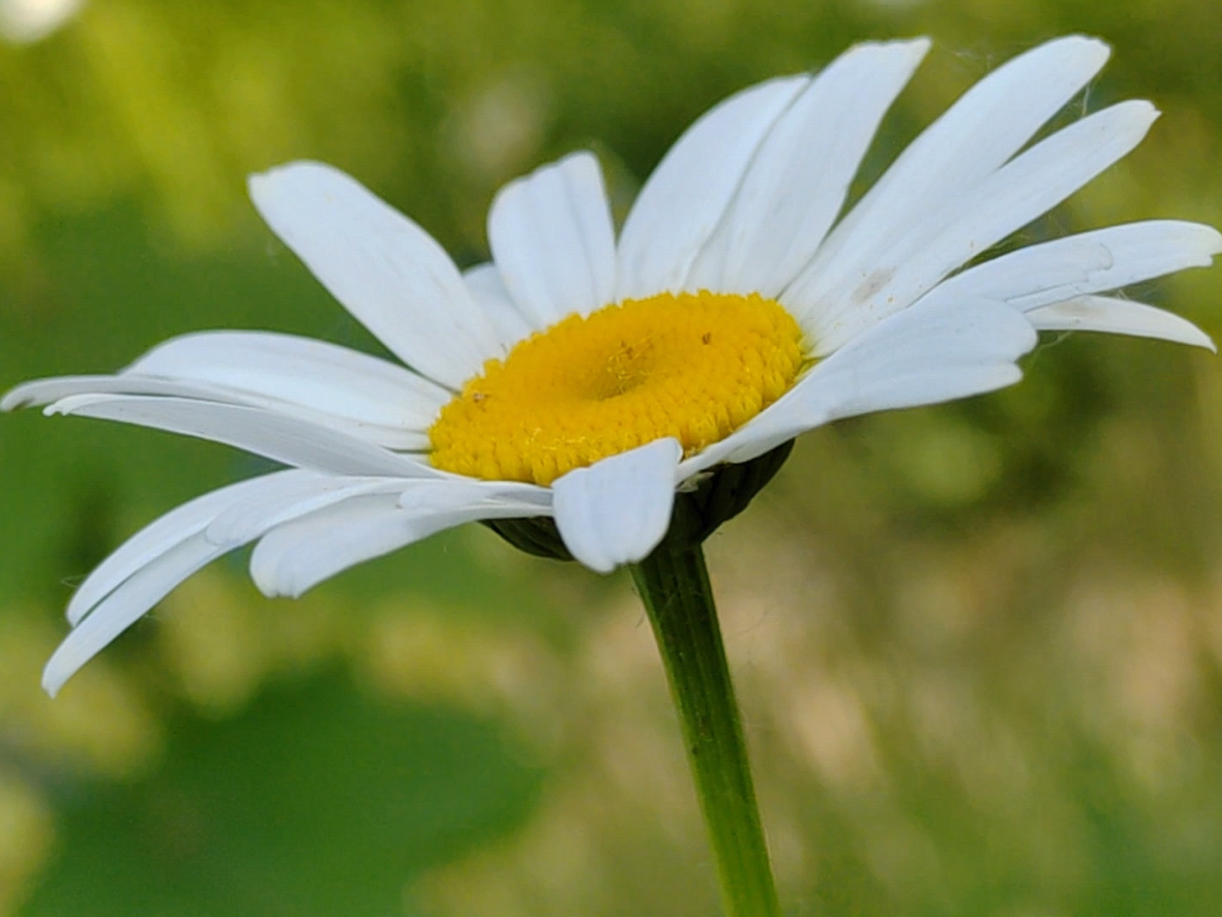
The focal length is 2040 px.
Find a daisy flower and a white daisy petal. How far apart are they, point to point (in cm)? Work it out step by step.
Daisy flower: pixel (629, 331), depth ≈ 8.7 cm
White daisy petal: pixel (208, 395), depth ≈ 8.1 cm
Gap across the image ≈ 1.7 cm
Depth gap = 8.7 - 8.1 = 0.6 cm
Distance = √(gap across the image² + depth gap²) = √(1.7² + 0.6²) = 1.8 cm
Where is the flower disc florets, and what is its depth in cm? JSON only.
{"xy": [619, 386], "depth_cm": 8.2}
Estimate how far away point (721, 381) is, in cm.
7.8
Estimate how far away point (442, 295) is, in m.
0.10
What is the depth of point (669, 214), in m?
0.10
